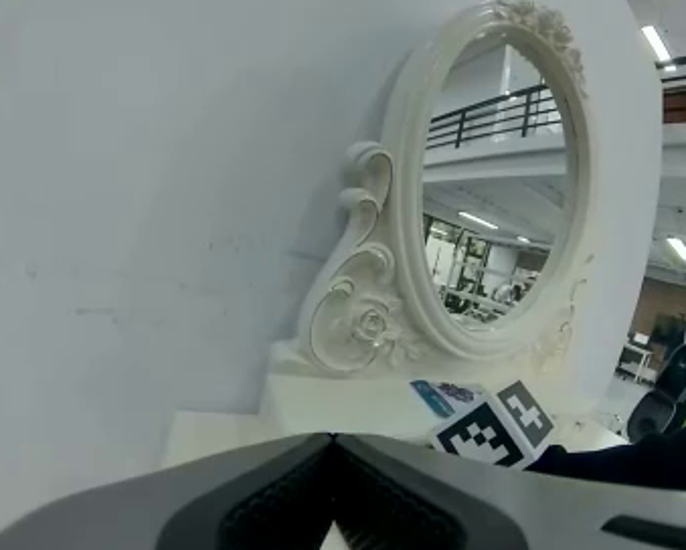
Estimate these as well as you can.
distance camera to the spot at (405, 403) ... 40 centimeters
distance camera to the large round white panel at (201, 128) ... 35 centimeters
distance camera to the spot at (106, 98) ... 30 centimeters
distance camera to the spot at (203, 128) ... 35 centimeters
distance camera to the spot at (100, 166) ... 31 centimeters
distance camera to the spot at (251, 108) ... 36 centimeters
